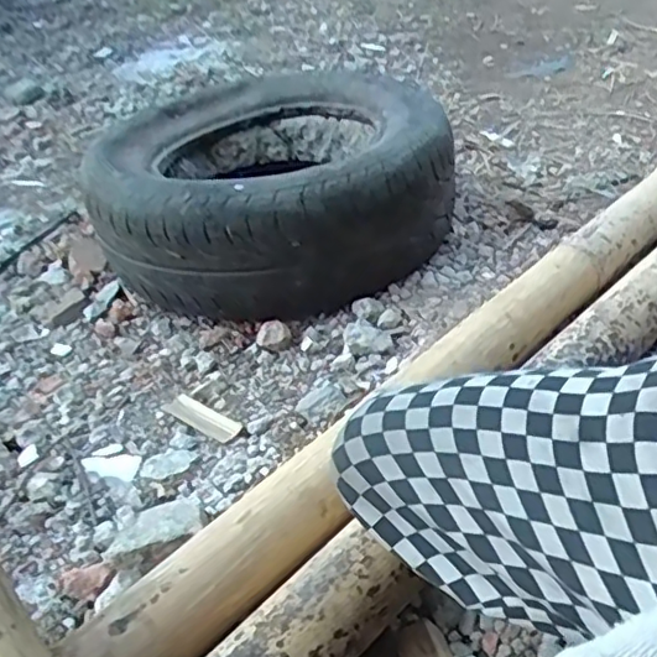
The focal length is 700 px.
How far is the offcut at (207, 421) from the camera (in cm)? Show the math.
Endpoints: (170, 402), (237, 436)
Real span ≈ 10.0 cm
Apparent span = √((237 − 170)² + (436 − 402)²) = 75 px
Depth = focal length × real span ÷ apparent span = 700 × 10.0 ÷ 75 = 93.3 cm
